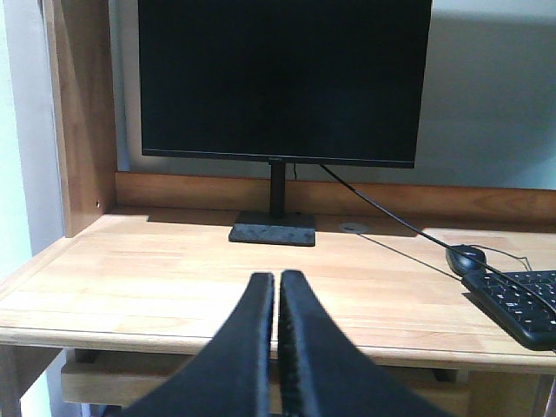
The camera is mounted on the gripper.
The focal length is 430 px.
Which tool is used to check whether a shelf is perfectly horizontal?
A spirit level
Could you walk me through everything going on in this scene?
A light wooden desk holds a black monitor on a stand, with its screen dark. A black keyboard and a black mouse sit together at the right side, with cables running across the desk. Dark gripper fingers reach into view from the bottom, and the rest of the desktop is mostly clear.
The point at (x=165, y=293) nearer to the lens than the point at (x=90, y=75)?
Yes
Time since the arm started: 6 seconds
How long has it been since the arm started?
It has been 6 seconds since the arm started.
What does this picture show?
It shows a wooden desk with a dark-screened monitor, a keyboard and a mouse, seen from behind a dark gripper.
